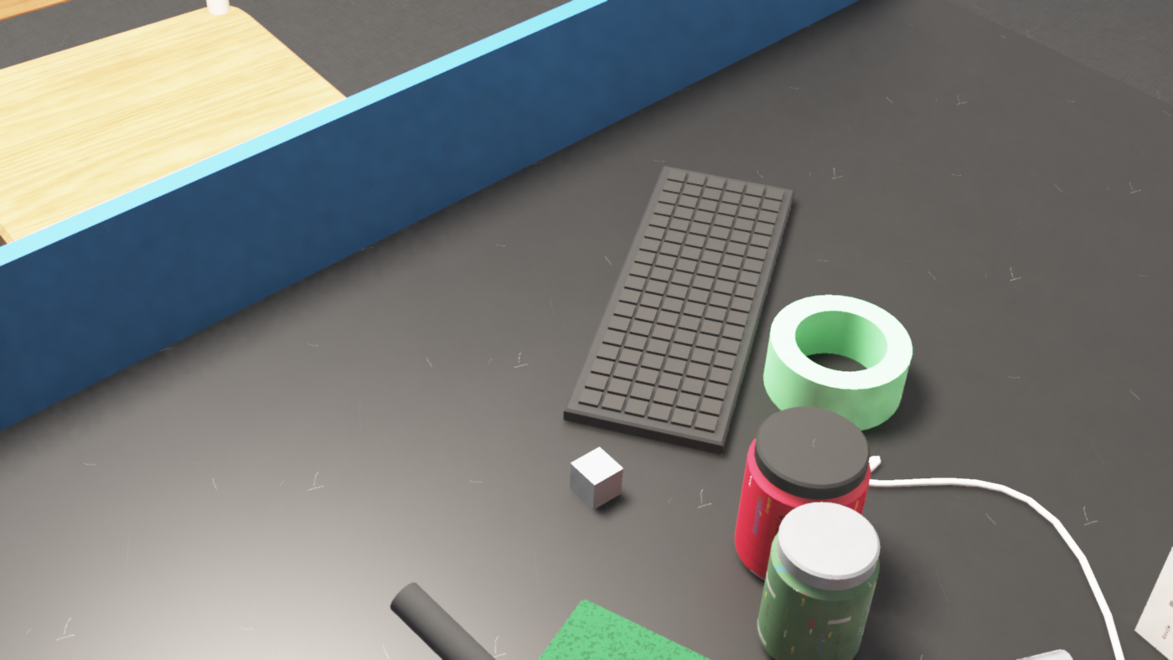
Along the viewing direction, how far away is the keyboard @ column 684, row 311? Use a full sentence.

Seen from the camera, the keyboard @ column 684, row 311 lies at a depth of 129.1 centimetres.

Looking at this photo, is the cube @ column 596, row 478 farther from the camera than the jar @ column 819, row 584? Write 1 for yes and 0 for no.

1

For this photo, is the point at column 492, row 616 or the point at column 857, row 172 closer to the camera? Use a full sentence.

In this photo, of the point at column 492, row 616 and the point at column 857, row 172, the one closer to the camera is the point at column 492, row 616.

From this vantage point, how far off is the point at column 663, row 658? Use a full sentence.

In this image, the depth of the point at column 663, row 658 is roughly 99.1 centimetres.

